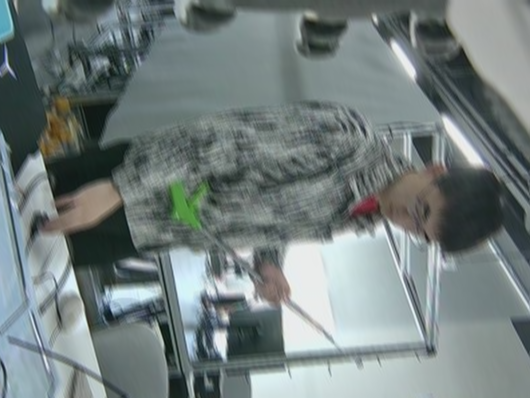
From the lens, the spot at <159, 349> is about 1.74 meters away.
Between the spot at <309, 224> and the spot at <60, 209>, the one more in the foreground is the spot at <60, 209>.
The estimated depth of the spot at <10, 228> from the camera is 0.94 meters.
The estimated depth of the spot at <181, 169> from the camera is 1.74 meters.
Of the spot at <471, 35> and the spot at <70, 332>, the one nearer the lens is the spot at <471, 35>.
